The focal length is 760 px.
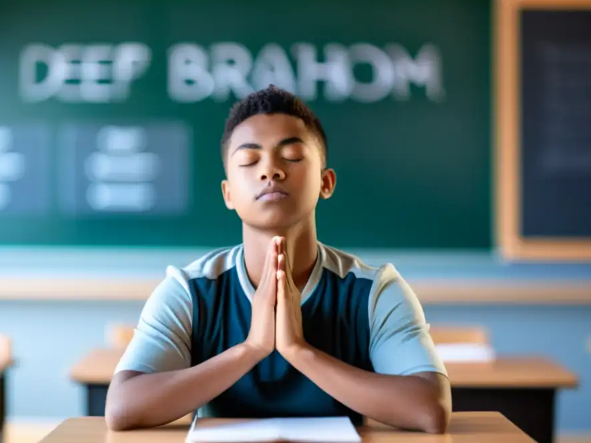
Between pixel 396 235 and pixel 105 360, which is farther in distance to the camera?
pixel 396 235

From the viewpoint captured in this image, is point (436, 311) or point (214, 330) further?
point (436, 311)

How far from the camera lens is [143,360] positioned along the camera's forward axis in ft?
4.59

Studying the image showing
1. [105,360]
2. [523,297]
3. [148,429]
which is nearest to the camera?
[148,429]

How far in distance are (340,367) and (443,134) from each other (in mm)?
2760

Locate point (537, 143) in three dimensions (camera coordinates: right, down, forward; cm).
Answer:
(123, -40, 390)

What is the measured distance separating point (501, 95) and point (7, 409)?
3.02 metres

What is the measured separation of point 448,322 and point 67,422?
9.13 feet

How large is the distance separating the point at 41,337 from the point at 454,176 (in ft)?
7.56

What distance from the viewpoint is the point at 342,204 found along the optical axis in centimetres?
390

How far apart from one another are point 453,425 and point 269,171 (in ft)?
1.95

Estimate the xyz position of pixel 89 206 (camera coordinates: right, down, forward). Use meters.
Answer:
(-1.06, -0.08, 3.91)

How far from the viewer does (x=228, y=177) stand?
1.44 meters

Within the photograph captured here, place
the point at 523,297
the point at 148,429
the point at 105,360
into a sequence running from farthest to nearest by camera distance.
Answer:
the point at 523,297
the point at 105,360
the point at 148,429

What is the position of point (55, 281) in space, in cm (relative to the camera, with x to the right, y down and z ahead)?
(-122, 31, 388)

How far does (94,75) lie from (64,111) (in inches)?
9.7

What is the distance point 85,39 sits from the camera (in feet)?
12.8

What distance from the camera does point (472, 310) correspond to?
13.0 feet

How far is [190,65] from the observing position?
392 centimetres

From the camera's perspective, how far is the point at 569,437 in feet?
13.0

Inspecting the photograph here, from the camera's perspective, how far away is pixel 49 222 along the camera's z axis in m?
3.91

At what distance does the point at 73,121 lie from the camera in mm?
3912
